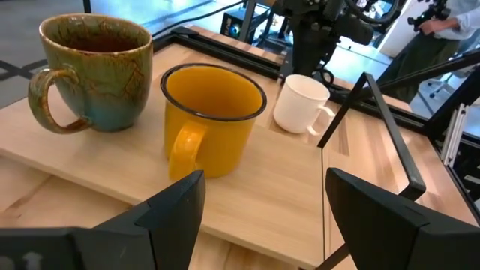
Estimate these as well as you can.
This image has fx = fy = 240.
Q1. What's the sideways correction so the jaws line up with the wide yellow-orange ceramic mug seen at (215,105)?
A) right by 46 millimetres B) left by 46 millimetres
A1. B

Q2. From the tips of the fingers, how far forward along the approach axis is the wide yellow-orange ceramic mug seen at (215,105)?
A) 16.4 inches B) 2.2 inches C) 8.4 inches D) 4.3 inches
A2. C

